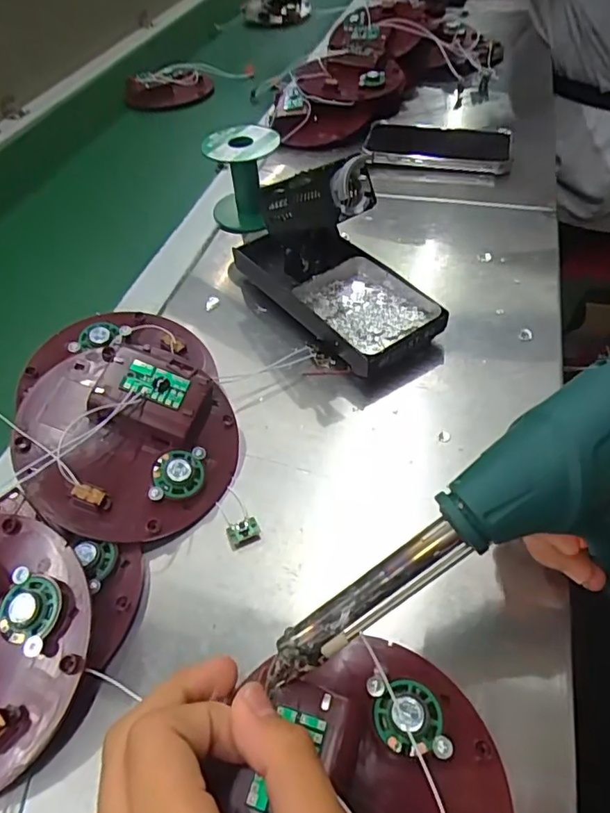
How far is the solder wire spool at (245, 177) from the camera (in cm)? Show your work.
Endpoints: (240, 125), (240, 234)
Actual size ≈ 10.0 cm
Apparent size = 234 - 125 = 109 px
Focal length ≈ 540 px
Distance from the camera = focal length * actual size / apparent size = 540 * 10.0 / 109 = 49.5 cm
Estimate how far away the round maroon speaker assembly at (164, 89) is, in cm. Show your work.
Endpoints: (124, 99), (211, 78)
Actual size ≈ 12.4 cm
Apparent size = sqrt((211 - 124)^2 + (99 - 78)^2) = 89 px
Distance from the camera = focal length * actual size / apparent size = 540 * 12.4 / 89 = 75.2 cm
